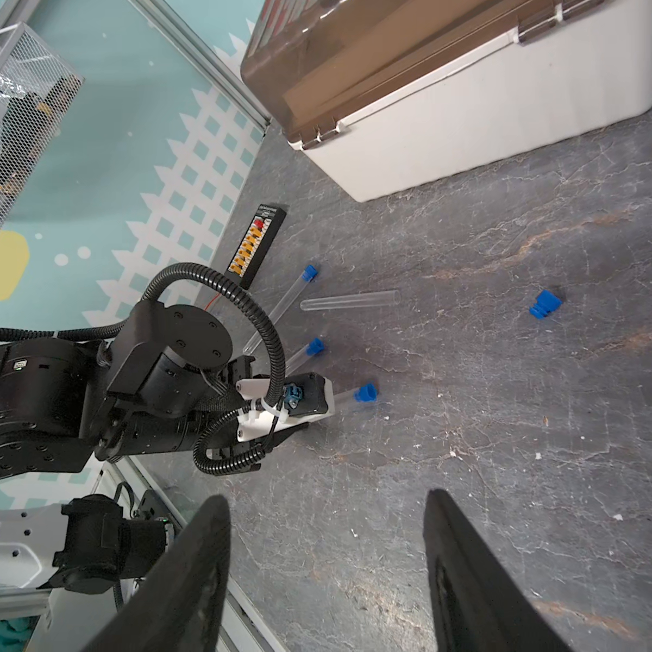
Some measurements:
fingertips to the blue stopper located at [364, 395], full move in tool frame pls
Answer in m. right: 0.042 metres, then down: 0.153 metres, then forward: 0.247 metres
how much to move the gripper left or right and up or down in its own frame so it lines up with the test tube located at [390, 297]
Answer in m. right: 0.075 metres, then down: 0.081 metres
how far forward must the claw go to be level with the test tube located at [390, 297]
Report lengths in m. 0.322 metres
